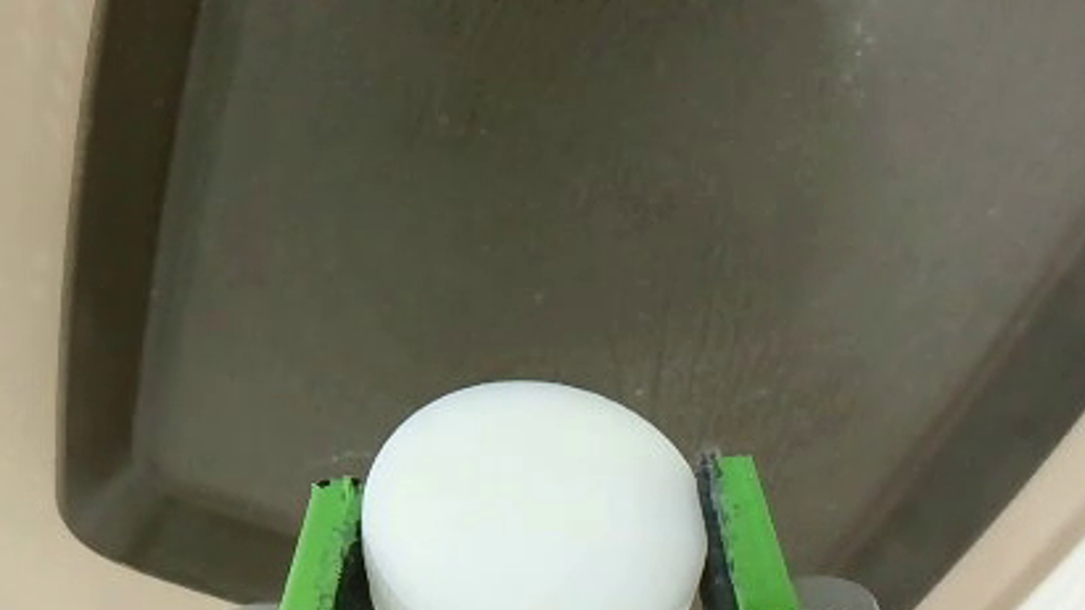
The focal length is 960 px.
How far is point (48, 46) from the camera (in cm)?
23.2
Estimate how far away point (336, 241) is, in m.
0.26
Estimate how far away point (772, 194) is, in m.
0.25
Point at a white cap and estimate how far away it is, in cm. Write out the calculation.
Pixel: (531, 513)
Opposite edges: (362, 542), (703, 542)
Size in pixels = 703 - 362 = 341 px
True size ~ 4.8 cm
Distance from the camera = focal length * true size / size in pixels = 960 * 4.8 / 341 = 13.5 cm
